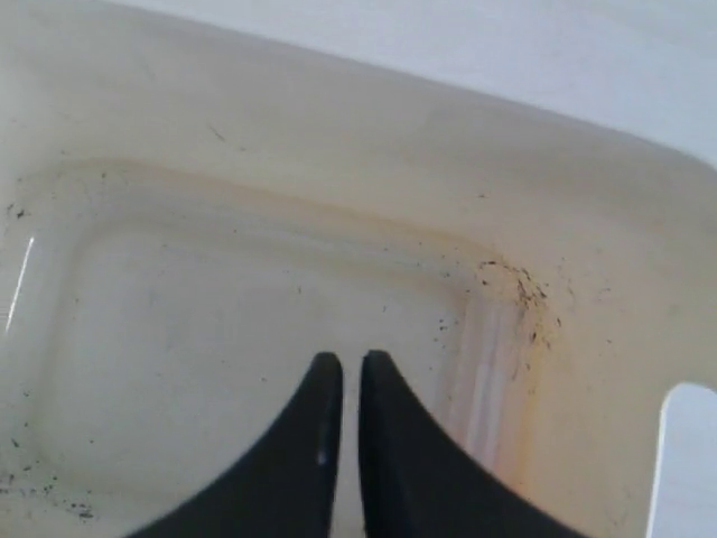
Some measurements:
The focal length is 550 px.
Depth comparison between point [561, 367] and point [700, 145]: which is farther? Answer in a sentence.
Between point [700, 145] and point [561, 367], the one that lies farther from the camera is point [700, 145].
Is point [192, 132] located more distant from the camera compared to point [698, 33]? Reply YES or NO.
NO.
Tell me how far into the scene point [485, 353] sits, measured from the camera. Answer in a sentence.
As far as I can tell, point [485, 353] is 246 millimeters from the camera.
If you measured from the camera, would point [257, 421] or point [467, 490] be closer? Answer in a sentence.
Weighing point [257, 421] against point [467, 490] for camera distance, the nearer is point [467, 490].
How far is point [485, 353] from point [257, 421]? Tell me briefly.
As the crow flies, point [485, 353] to point [257, 421] is 104 millimeters.
